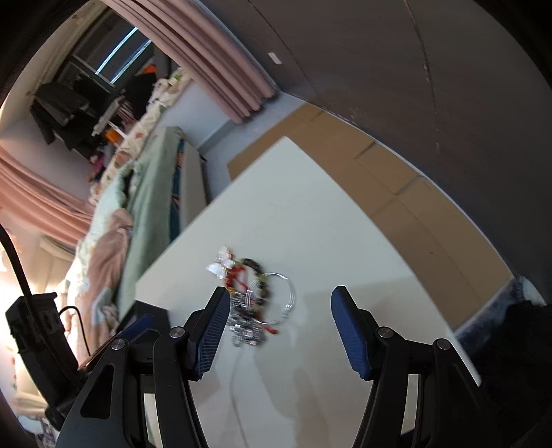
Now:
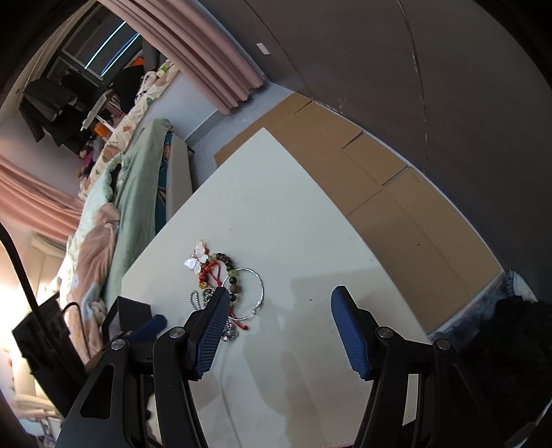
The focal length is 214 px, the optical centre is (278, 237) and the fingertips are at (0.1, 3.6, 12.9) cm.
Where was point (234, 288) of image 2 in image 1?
[264, 293]
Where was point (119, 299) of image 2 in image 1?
[137, 304]
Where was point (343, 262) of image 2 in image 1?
[374, 267]
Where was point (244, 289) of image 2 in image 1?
[272, 293]
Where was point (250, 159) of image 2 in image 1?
[274, 166]
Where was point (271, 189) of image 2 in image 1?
[298, 195]
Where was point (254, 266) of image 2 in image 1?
[282, 271]
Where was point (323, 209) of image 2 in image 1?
[351, 215]
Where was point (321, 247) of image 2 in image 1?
[351, 252]
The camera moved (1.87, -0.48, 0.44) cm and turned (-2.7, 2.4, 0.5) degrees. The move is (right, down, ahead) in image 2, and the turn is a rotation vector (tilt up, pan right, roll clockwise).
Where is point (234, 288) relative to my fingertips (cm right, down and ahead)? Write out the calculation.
Same point in image 1: (264, 293)
Lens distortion: small
With the camera's turn undone = (264, 293) rotated by (2.7, -2.4, -0.5) degrees = (256, 283)
Parallax in x = 256 - 234 = 22 px
Pixels from centre = 256 - 278 = -22 px
Depth = (focal length · move right - pixels from centre · move ahead) / parallax = (214 · 1.87 - (-22) · 0.44) / 22 = (400.18 - (-9.68)) / 22 = 409.86 / 22 = 18.6 cm
Right of the camera ≈ -4.0 cm
Down from the camera ≈ 4.6 cm
Offset = (right, down, depth) - fingertips = (-4.0, 4.6, 18.6) - (0.1, 3.6, 12.9) = (-4.1, 1.0, 5.7) cm
Between the fingers? no
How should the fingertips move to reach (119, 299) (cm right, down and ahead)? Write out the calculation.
Same point in image 1: (137, 304)
Lens distortion: too large to triangulate
Estimated depth ≈ 23.3 cm
Right of the camera ≈ -22.9 cm
Down from the camera ≈ 9.0 cm
Offset = (right, down, depth) - fingertips = (-22.9, 9.0, 23.3) - (0.1, 3.6, 12.9) = (-23.0, 5.4, 10.4) cm
Between the fingers? no
